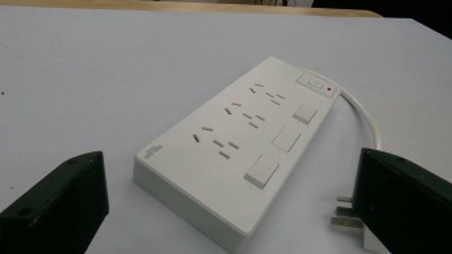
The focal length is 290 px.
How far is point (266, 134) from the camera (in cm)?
21.9
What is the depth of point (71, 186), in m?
0.076
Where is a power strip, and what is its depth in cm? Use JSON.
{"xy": [240, 146], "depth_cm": 20.4}
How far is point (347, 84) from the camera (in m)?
0.355
